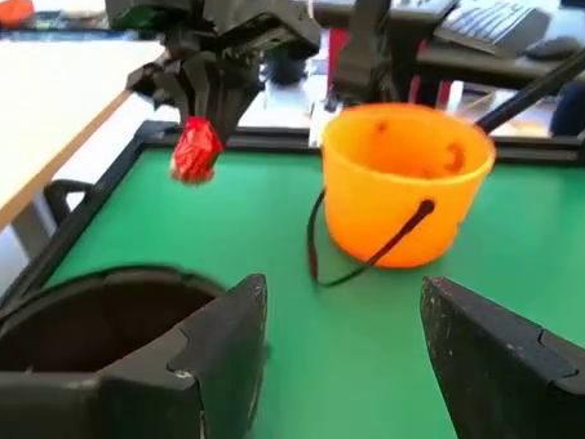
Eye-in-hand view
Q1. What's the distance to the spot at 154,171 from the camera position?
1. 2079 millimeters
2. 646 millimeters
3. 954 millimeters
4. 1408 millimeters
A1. 2. 646 millimeters

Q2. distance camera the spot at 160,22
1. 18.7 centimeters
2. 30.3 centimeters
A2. 2. 30.3 centimeters

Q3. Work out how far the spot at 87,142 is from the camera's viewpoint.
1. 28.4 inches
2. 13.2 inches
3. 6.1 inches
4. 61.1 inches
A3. 1. 28.4 inches

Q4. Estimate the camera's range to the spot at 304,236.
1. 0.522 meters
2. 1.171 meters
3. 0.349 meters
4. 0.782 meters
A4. 1. 0.522 meters

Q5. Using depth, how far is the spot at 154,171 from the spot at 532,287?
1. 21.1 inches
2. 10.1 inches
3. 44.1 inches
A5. 1. 21.1 inches

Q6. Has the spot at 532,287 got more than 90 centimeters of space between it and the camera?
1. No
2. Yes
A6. 1. No

